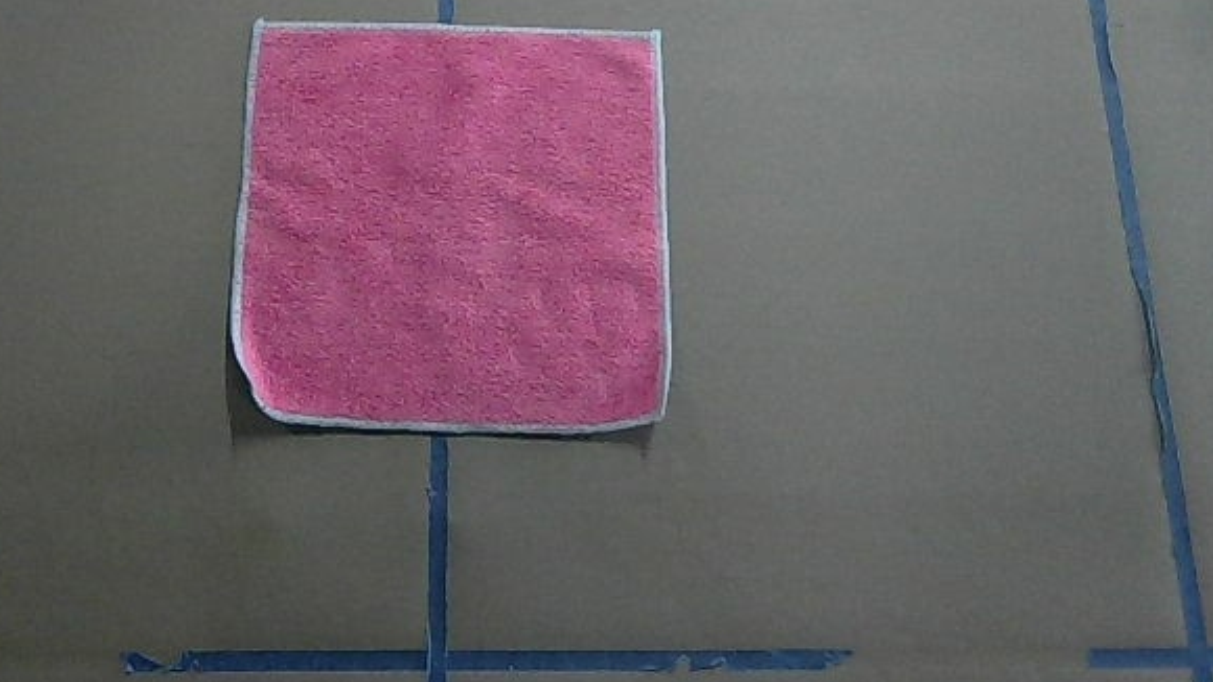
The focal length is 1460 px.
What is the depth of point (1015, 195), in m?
0.851
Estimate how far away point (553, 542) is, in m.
0.779
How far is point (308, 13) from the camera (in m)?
0.886
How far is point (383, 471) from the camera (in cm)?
78.9
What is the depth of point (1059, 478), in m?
0.791
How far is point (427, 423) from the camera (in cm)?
79.7
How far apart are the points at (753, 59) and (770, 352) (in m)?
0.179
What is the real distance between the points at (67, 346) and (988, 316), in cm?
51.6
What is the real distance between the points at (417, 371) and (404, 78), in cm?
17.6
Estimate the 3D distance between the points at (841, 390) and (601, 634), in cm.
18.9
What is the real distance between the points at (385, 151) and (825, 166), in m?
0.256
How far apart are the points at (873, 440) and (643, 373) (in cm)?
13.0
